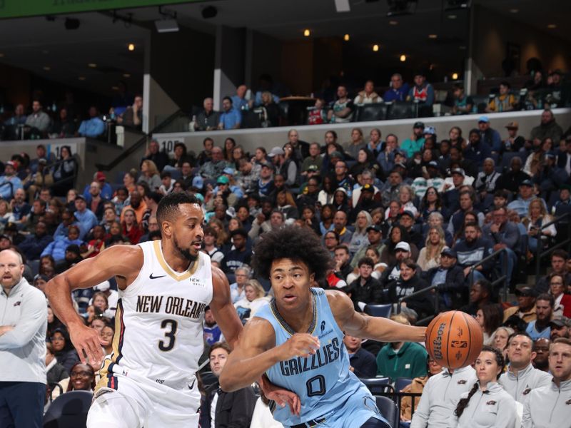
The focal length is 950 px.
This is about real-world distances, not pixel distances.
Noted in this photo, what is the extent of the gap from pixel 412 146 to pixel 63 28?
455 inches

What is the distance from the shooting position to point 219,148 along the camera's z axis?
62.3 ft

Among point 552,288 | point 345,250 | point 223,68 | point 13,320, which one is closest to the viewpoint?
point 13,320

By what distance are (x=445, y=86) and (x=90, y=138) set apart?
27.9ft

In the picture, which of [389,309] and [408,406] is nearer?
[408,406]

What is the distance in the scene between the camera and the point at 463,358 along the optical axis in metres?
5.58

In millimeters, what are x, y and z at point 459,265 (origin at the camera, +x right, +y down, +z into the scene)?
(2224, 662, 12094)

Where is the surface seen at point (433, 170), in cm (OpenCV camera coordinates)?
(238, -71, 1521)

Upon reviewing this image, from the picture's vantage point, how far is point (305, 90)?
1025 inches

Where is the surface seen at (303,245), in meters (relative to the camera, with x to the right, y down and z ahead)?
(0.10, 0.18, 5.38)

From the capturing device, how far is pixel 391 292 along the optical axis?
12039 mm

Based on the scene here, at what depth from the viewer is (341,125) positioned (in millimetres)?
19875

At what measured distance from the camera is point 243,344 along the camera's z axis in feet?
17.0

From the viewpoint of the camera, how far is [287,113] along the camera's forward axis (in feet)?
68.8

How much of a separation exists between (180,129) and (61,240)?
6.38 metres

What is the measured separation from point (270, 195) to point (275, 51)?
949 cm

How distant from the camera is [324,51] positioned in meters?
26.5

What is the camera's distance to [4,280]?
8039 millimetres

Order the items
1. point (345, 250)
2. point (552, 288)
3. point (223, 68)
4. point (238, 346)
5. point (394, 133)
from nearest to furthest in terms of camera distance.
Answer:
point (238, 346) → point (552, 288) → point (345, 250) → point (394, 133) → point (223, 68)

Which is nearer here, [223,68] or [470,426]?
[470,426]

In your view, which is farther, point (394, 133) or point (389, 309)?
point (394, 133)

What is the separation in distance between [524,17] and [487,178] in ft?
27.3

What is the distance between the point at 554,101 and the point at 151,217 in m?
7.88
